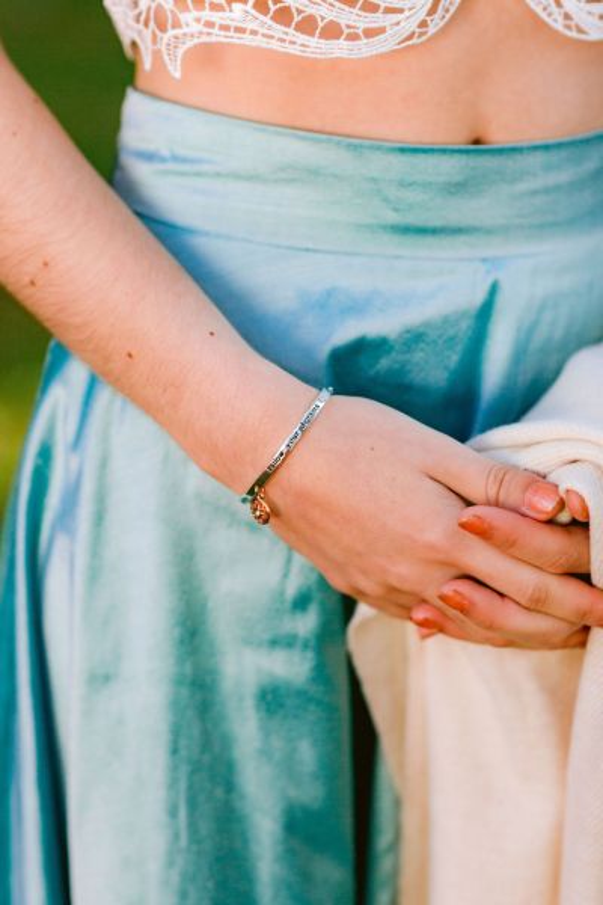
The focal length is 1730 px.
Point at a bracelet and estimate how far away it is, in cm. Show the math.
Pixel: (279, 459)
Opposite edges: (252, 515), (326, 386)
Size in the image = √((326 − 252)² + (515 − 386)²) = 149 px
Physical size ≈ 6.3 cm
Distance = focal length × physical size ÷ size in the image = 1730 × 6.3 ÷ 149 = 73.1 cm
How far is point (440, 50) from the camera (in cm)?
75.1
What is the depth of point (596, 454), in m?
0.702
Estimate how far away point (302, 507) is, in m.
0.727
